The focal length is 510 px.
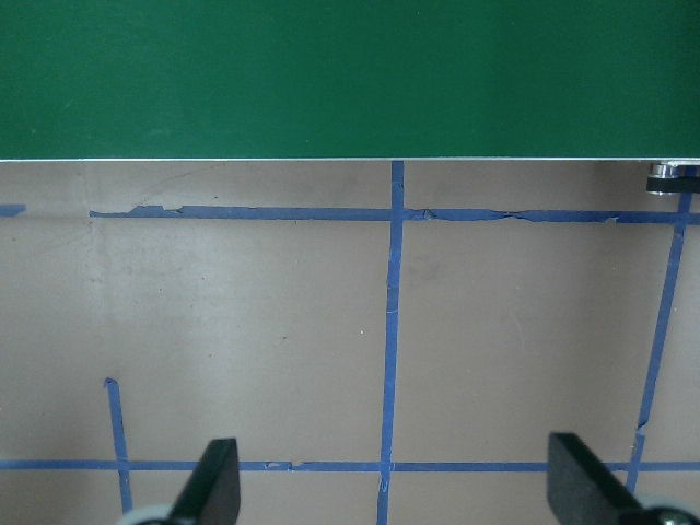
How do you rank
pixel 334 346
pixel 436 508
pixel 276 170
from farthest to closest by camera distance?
1. pixel 436 508
2. pixel 334 346
3. pixel 276 170

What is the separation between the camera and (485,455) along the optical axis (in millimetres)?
474

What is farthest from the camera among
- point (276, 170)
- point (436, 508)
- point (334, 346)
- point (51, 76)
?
point (436, 508)

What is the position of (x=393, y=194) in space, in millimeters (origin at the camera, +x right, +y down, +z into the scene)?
(30, -53, 411)

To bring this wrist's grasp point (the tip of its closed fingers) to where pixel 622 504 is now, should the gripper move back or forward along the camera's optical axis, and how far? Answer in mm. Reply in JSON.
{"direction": "back", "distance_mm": 50}

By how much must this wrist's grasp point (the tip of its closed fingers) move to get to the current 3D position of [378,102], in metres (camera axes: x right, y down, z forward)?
(0.004, -0.161, 0.165)

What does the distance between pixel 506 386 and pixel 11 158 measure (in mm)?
426

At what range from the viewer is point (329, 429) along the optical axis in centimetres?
46.4

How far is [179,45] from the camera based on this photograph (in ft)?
1.038

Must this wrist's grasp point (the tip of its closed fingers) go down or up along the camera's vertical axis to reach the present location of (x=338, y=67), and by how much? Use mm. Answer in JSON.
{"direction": "up", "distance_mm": 181}

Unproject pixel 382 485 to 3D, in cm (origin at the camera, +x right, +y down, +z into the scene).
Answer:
(2.4, 21.5, 48.0)

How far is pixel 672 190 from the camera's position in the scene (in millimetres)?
367

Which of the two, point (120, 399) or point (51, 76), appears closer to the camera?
point (51, 76)

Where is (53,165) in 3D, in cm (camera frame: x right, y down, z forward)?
(-24.2, -7.5, 40.2)

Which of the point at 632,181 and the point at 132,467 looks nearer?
the point at 632,181

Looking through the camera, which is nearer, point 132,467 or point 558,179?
point 558,179

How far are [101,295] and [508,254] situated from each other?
1.135 ft

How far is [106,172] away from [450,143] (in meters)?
0.271

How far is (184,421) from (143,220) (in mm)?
187

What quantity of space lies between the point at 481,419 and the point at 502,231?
0.578 ft

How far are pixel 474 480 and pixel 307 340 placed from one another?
8.32 inches

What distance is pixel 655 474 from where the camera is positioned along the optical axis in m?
0.482

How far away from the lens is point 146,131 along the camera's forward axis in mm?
328

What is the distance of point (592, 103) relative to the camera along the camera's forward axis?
0.326 metres

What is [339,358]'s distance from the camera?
17.58 inches

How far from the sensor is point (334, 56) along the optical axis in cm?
31.8

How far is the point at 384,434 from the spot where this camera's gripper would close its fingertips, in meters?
0.324
